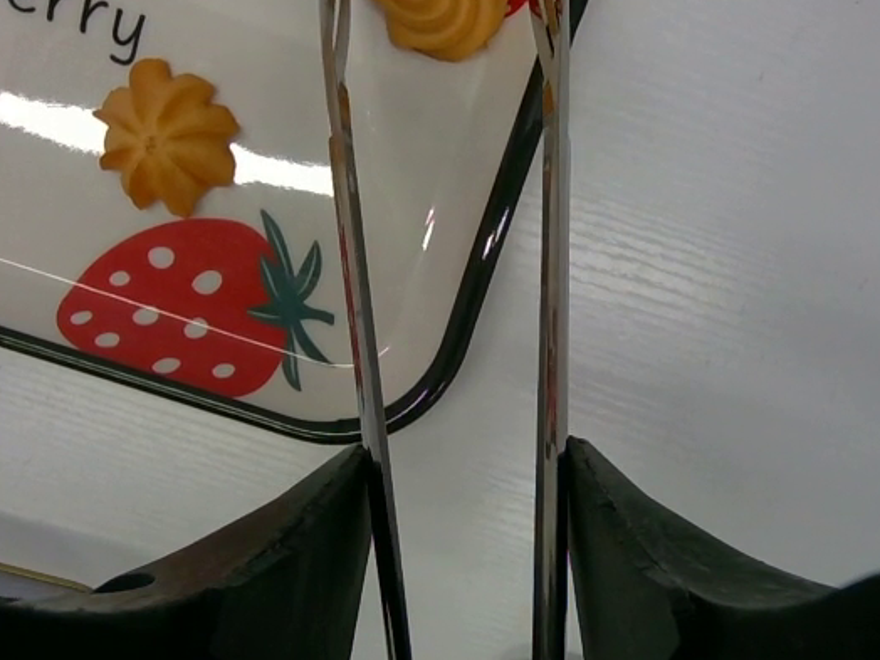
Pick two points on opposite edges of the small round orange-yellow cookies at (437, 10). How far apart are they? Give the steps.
Real size ≈ 3.7 cm
Endpoints: (383, 10), (504, 10)
Apparent size = 504 - 383 = 121 px
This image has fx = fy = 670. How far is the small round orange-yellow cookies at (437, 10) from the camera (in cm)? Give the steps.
Distance = focal length × real size / apparent size = 670 × 3.7 / 121 = 20.5 cm
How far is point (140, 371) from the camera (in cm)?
21.2
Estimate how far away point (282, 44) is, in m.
0.201
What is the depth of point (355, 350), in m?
0.223
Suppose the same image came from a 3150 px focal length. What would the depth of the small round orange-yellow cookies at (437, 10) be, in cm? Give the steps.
Distance = focal length × real size / apparent size = 3150 × 3.7 / 121 = 96.3 cm
